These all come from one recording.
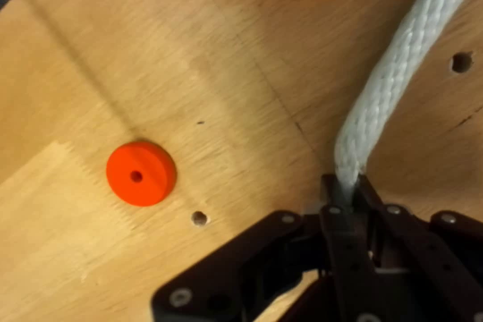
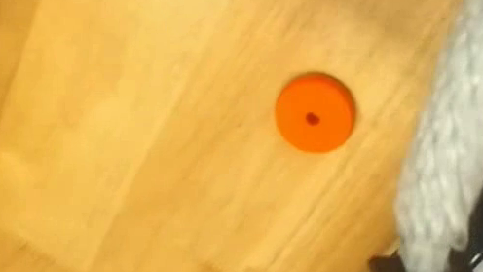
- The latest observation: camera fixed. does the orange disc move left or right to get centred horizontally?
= left
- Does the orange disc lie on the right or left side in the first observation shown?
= left
